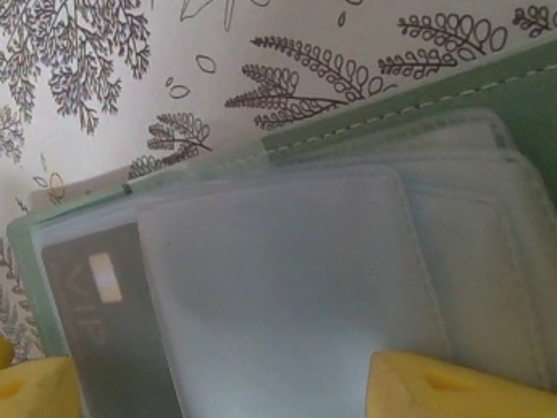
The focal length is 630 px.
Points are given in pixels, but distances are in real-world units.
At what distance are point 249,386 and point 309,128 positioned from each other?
0.157 feet

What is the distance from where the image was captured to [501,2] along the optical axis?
78mm

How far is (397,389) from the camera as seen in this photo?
0.275 feet

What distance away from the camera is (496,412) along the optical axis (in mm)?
77

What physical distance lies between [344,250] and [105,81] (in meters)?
0.074

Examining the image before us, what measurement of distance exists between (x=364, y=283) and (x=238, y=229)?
0.024 m

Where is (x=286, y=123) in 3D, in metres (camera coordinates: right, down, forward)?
(0.001, -0.015, 0.107)

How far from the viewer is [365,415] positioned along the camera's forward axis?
105 mm

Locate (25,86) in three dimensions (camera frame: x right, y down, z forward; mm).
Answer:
(-70, -34, 167)

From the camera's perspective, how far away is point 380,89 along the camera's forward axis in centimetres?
9.3

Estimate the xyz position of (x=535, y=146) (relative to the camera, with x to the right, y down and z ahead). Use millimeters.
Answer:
(31, -8, 79)

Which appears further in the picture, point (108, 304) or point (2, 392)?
point (108, 304)

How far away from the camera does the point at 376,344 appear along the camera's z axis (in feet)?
0.328

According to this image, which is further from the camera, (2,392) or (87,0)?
(87,0)

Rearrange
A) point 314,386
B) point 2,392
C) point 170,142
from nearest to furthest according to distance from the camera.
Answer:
1. point 2,392
2. point 314,386
3. point 170,142

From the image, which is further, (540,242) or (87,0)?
(87,0)

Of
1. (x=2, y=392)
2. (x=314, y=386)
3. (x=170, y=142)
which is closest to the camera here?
(x=2, y=392)

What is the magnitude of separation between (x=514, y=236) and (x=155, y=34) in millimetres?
78

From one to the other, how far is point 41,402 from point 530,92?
0.070m

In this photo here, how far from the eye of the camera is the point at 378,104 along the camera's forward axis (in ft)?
0.302

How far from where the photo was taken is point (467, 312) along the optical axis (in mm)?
90

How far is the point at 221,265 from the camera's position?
0.113 meters
